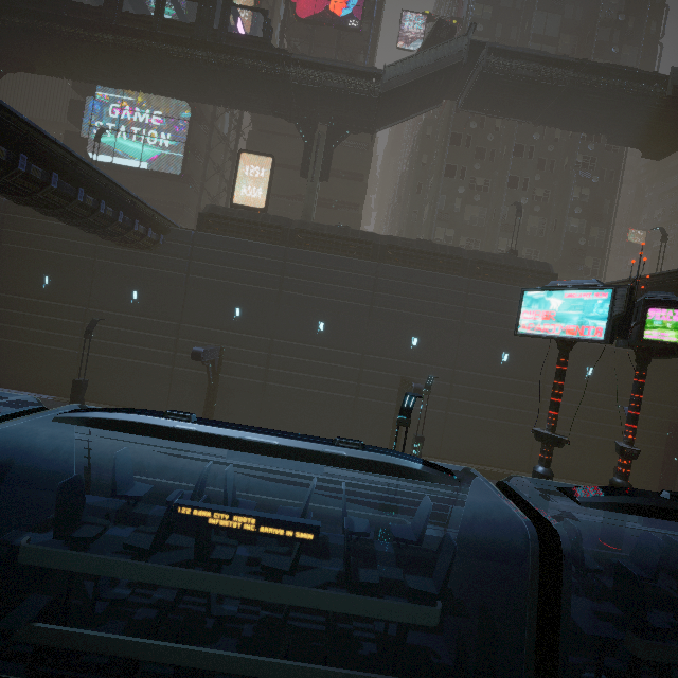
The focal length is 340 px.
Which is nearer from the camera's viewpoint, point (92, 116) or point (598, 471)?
point (598, 471)

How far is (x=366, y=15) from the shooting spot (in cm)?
3083

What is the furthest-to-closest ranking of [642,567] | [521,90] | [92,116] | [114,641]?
1. [92,116]
2. [521,90]
3. [642,567]
4. [114,641]

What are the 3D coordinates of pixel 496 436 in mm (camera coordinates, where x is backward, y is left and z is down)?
(-22328, -10362, 6454)

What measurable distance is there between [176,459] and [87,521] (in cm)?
1162

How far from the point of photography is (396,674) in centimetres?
578

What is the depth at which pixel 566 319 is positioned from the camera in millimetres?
9688

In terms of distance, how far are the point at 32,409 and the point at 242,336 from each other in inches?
624

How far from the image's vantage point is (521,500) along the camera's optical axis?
5.69 metres

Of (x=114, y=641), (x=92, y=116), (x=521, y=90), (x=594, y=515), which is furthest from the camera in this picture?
(x=92, y=116)

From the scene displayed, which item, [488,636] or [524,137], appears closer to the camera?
[488,636]

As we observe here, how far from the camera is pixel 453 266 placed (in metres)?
22.4

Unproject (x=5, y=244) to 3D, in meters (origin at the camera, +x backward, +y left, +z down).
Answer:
(-21.53, 21.16, -6.02)

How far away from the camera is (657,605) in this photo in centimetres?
601

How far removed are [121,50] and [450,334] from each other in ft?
94.7

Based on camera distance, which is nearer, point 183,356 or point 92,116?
point 183,356

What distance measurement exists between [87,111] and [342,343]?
33618 mm

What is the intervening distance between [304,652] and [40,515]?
5.24 metres

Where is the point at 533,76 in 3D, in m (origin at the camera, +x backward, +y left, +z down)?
(-22.80, -13.07, -17.63)

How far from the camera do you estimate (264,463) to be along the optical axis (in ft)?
21.6

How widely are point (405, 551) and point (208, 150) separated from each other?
3709 centimetres

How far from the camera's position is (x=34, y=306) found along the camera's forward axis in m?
21.6

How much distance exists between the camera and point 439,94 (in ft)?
84.5
